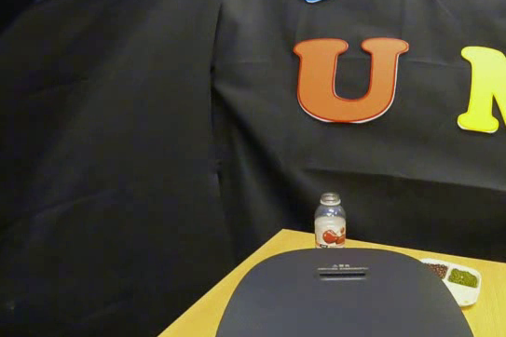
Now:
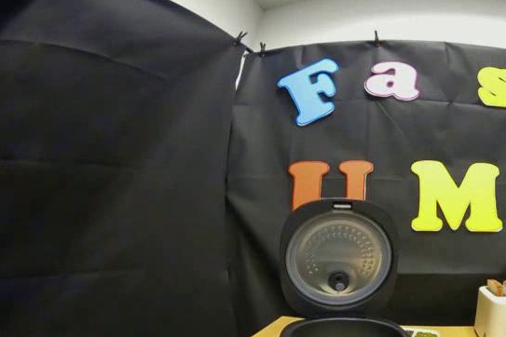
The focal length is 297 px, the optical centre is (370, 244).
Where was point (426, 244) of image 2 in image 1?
[474, 148]
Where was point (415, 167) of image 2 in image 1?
[466, 52]
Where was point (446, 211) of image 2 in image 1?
[505, 111]
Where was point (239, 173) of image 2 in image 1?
[232, 60]
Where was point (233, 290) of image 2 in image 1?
[225, 198]
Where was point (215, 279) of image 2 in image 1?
[204, 191]
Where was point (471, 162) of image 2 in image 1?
out of view
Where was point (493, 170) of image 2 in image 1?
out of view
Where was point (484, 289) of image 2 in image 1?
out of view
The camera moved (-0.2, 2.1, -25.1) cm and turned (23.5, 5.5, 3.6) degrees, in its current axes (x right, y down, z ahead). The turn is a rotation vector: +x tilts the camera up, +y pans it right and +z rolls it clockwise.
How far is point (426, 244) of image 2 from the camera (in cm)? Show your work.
Match in image 1: (474, 148)
Lens distortion: too large to triangulate
Estimated depth ≈ 104.9 cm
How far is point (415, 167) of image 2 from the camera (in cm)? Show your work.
Match in image 1: (466, 52)
Lens distortion: too large to triangulate
Estimated depth ≈ 105.7 cm
